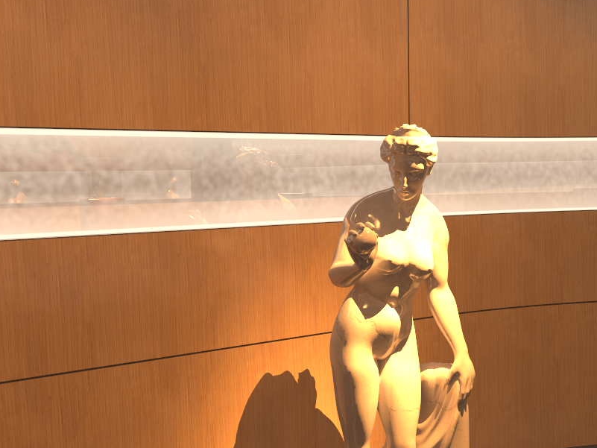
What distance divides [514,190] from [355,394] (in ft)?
5.42

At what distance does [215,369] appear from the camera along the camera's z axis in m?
2.81

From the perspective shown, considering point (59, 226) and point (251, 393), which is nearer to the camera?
point (59, 226)

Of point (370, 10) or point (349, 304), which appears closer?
point (349, 304)

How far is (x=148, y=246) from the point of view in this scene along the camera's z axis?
2.65 metres

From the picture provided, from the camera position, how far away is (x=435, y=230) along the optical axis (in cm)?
253

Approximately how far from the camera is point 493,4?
3.42 m

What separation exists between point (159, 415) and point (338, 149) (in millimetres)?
1401

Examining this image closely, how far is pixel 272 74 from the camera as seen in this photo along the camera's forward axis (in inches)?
113

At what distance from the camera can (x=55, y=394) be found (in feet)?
8.21

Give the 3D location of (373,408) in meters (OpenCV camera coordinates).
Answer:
(0.28, 0.70, 2.50)

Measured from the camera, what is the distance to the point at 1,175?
7.83 ft

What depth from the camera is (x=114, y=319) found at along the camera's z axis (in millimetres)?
2596

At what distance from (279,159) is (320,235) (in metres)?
0.40

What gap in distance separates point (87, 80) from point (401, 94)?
58.1 inches

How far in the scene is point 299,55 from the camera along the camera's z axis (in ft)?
9.65

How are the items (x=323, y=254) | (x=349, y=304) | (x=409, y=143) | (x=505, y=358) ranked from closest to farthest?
1. (x=409, y=143)
2. (x=349, y=304)
3. (x=323, y=254)
4. (x=505, y=358)

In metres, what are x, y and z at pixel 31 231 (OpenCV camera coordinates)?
(-0.98, 0.03, 2.44)

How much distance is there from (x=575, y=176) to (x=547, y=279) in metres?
0.59

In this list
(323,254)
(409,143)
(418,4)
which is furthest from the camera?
(418,4)

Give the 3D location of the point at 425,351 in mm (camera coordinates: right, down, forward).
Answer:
(653, 653, 3362)

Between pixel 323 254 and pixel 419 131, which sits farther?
pixel 323 254

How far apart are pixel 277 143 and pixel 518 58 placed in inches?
58.2
